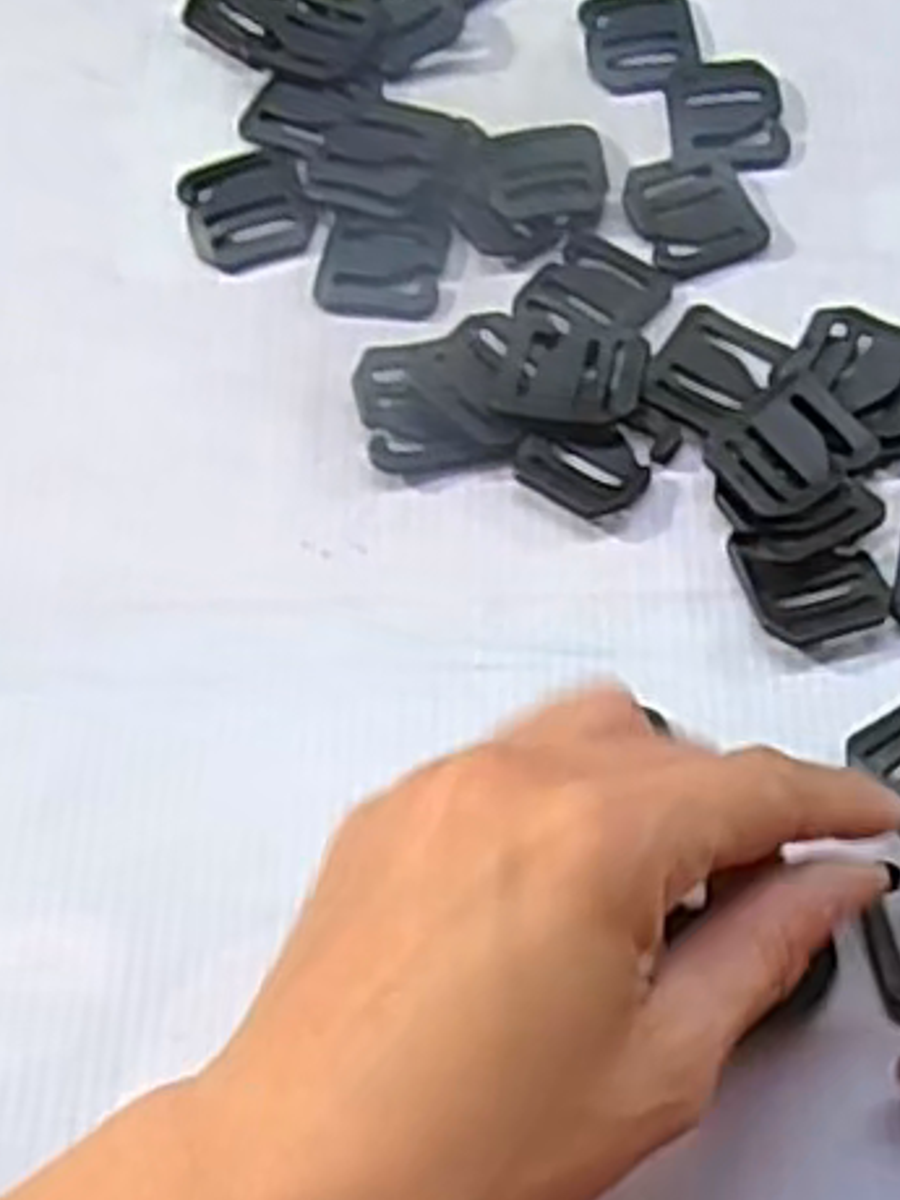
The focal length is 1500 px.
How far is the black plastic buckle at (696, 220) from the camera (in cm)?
38.8
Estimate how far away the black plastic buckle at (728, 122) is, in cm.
40.5
